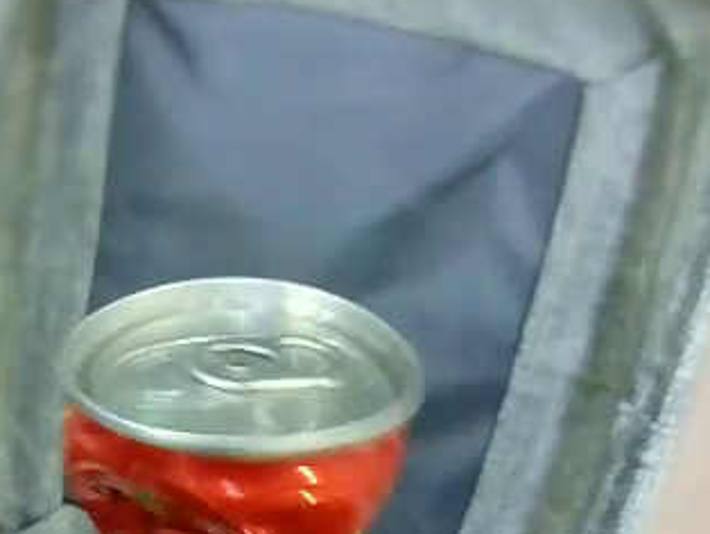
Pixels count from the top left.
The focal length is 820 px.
- camera depth of the point at (98, 3): 264 millimetres.
- camera-to-point at (392, 263) distance: 290 millimetres.
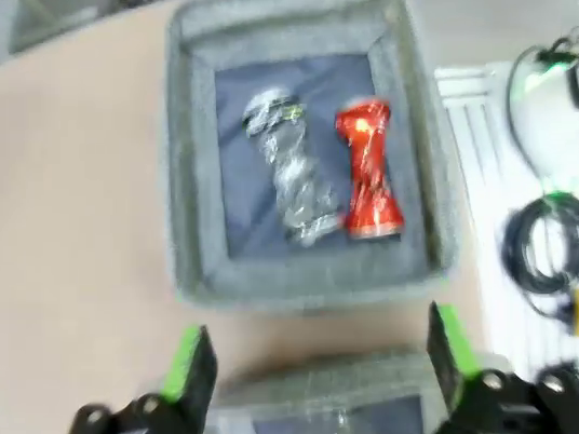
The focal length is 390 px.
- camera depth of the point at (75, 191): 384 millimetres.
- camera-to-red can located at (368, 167) distance: 321 millimetres.
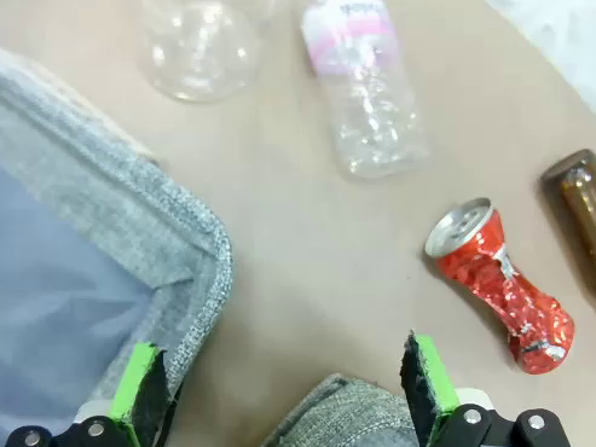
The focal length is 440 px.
- camera depth of the red can located at (501, 285): 246 millimetres.
- camera-to-plastic bottle located at (362, 85) distance: 264 millimetres.
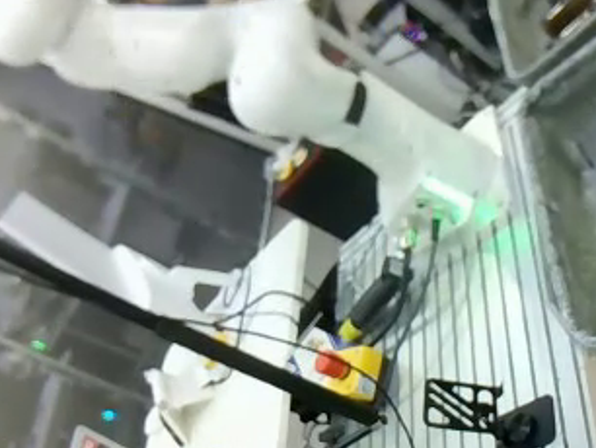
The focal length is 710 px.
- camera depth of the point at (236, 49): 862 millimetres.
- camera-to-point at (478, 178) distance: 989 millimetres.
